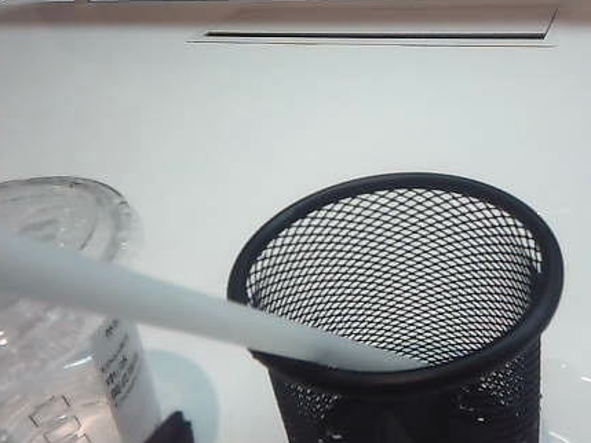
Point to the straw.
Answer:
(105, 285)

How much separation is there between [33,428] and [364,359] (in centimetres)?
10.4

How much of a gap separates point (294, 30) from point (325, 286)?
0.512 meters

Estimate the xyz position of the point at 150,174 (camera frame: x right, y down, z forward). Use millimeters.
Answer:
(-103, -34, 456)

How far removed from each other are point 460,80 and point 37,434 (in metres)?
0.409

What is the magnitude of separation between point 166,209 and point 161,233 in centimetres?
2.6

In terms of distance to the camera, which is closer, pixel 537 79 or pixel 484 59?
pixel 537 79

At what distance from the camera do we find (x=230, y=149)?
466mm

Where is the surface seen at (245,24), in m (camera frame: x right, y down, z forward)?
(-0.058, -0.230, 0.728)

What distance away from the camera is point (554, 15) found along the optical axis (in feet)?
1.919

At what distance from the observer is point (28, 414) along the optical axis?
0.186m

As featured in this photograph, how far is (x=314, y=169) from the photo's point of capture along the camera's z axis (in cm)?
41.8

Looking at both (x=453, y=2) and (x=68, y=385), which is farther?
(x=453, y=2)

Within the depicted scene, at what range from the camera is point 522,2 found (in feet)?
2.069

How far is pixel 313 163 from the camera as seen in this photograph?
0.428 metres

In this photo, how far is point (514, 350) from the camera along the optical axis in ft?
0.470

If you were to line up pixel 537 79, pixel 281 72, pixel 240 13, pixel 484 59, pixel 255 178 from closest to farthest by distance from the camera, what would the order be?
pixel 255 178, pixel 537 79, pixel 484 59, pixel 281 72, pixel 240 13

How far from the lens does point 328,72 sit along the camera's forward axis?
22.14 inches
